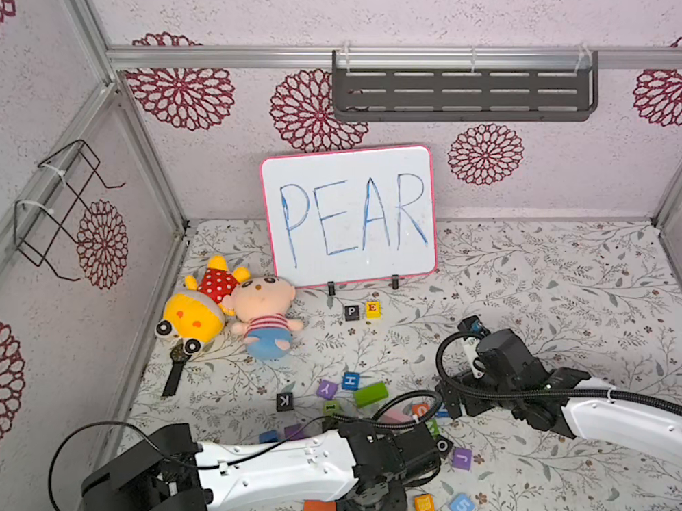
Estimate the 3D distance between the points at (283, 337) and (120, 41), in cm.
62.1
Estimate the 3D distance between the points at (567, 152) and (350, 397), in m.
0.713
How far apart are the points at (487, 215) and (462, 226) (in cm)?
8.5
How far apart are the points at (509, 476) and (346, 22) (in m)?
0.844
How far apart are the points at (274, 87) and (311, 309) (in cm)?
45.6
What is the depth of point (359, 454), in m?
0.578
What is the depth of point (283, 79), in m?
1.000
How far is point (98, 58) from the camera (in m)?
0.922
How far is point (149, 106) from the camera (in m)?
1.041
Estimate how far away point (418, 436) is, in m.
0.660
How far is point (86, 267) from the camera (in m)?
0.925
